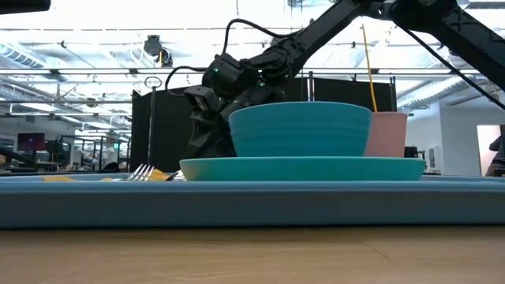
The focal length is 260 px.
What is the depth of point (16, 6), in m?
0.223
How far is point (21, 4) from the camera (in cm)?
22.4
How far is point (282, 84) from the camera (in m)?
0.488
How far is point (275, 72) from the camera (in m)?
0.445
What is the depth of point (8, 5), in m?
0.221
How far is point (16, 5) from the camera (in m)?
0.223
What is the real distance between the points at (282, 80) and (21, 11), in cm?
35.8
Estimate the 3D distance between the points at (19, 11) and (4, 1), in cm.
1.1
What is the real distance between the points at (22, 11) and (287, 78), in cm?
36.4
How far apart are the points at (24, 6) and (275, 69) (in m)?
0.326
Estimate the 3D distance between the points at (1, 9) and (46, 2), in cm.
3.3
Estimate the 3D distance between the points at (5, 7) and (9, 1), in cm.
0.6
